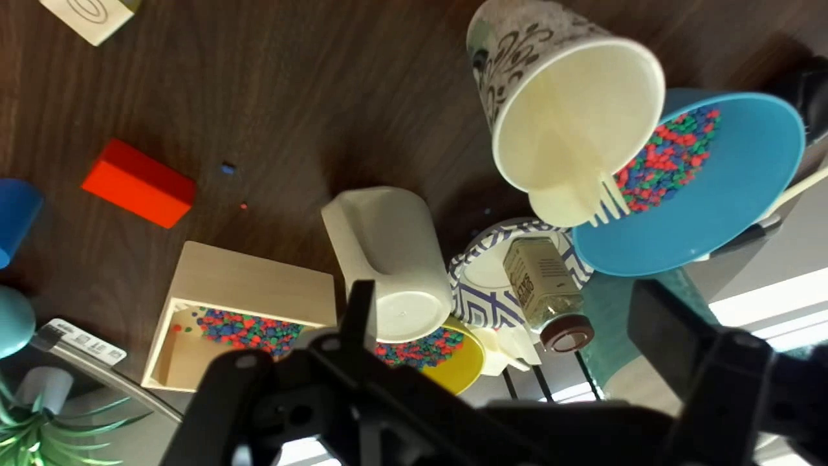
### The cream mug is the destination. Which way should the salt jar be pushed: left or right?
left

### which direction in depth does the salt jar travel to get to the cup: farther from the camera or closer to it?
closer

### Tell me whether the salt jar needs to go down or up in the image to reach the cup.
up

### In the frame, which way do you look from the cream mug to find the cup: down or up?
up

